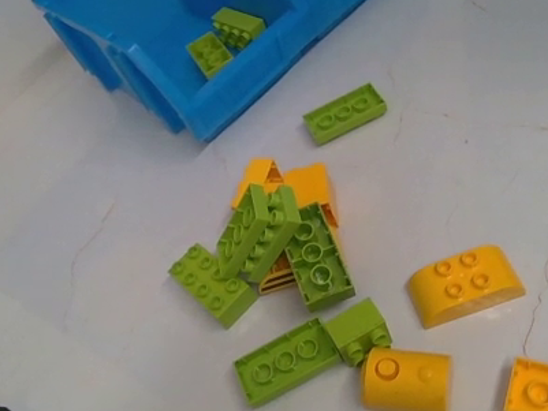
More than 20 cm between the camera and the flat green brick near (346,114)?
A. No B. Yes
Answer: B
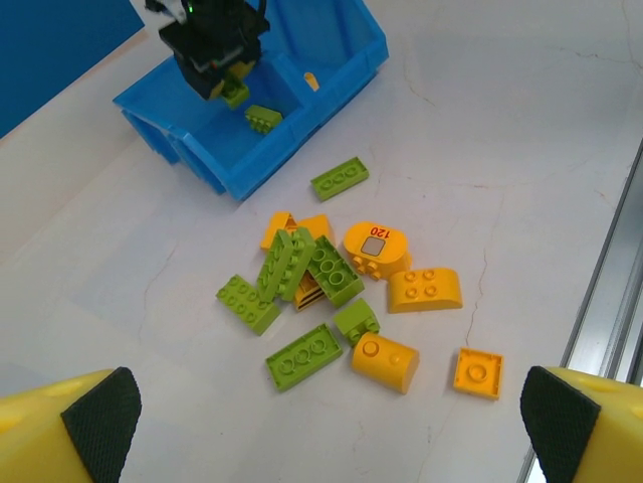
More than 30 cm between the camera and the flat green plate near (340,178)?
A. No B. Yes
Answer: B
